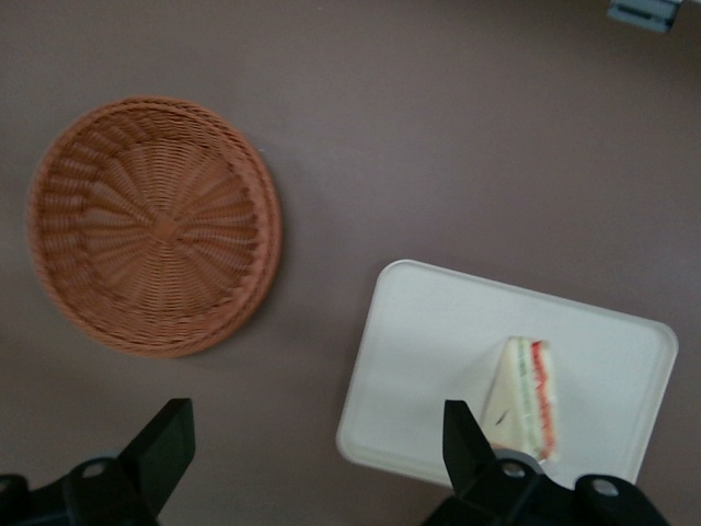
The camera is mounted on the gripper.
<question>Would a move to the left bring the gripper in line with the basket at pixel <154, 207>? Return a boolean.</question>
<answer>True</answer>
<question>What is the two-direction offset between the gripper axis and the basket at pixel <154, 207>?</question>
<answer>9 in left / 3 in up.</answer>
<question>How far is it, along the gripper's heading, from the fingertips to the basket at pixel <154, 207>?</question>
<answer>About 14 in.</answer>
